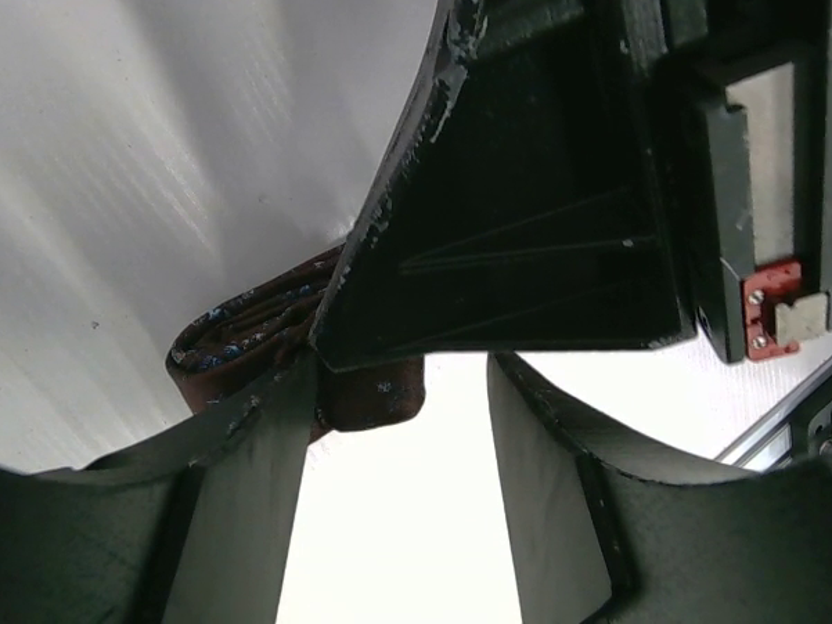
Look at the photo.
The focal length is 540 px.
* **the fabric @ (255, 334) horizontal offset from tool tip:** 3.5 centimetres left
